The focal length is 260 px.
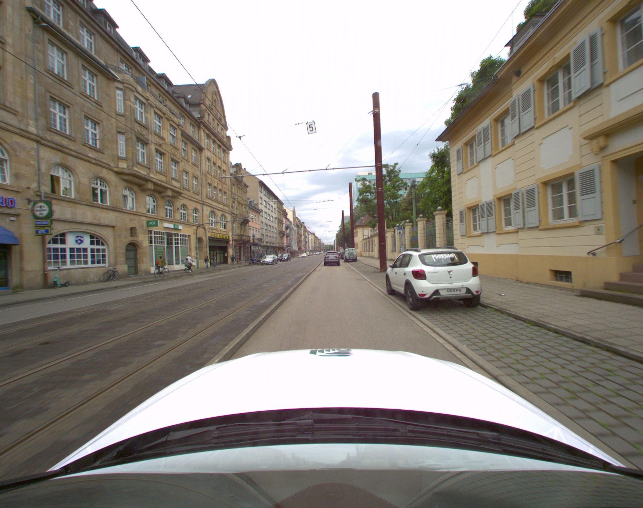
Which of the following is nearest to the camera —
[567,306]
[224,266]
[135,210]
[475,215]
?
[567,306]

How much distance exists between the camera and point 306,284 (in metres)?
12.2

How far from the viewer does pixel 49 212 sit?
14275mm

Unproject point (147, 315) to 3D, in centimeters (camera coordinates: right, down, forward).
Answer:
(-431, 151, 649)

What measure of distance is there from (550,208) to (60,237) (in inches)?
985

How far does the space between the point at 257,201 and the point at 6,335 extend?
57.2 meters

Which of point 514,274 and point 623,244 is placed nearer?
point 623,244

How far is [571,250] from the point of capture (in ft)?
23.0

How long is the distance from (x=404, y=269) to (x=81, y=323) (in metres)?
7.90

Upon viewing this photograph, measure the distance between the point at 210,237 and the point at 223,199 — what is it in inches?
317

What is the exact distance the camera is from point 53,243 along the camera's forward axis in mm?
16091

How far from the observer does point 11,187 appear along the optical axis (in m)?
13.6

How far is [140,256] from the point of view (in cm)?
2248

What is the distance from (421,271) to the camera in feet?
20.6

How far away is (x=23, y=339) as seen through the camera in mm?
4919

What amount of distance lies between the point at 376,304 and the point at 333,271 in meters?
13.3

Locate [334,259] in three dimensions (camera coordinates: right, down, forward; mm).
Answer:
(1491, 632, 28447)

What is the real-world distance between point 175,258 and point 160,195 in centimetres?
648

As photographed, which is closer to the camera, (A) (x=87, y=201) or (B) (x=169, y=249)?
(A) (x=87, y=201)

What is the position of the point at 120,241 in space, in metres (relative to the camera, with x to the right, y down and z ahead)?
(-15.66, -0.97, 20.38)

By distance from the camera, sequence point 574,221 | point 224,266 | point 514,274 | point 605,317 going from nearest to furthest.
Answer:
point 605,317 → point 574,221 → point 514,274 → point 224,266

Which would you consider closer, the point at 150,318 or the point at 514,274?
the point at 150,318

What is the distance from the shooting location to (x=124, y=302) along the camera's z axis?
8855mm
